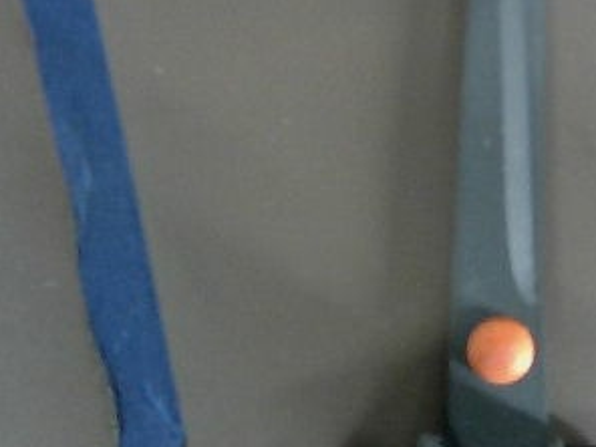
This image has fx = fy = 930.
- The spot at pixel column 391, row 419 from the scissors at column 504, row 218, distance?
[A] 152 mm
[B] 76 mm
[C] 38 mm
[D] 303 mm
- [C]
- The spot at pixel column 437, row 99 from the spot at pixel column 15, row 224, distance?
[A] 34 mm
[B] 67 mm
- [B]
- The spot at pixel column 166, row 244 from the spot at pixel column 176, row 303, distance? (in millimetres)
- 9 mm.
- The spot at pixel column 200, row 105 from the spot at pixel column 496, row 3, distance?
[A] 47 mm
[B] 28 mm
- [A]
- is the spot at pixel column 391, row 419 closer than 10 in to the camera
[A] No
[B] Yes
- [B]
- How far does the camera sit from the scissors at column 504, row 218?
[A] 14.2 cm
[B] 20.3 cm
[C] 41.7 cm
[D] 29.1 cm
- [A]
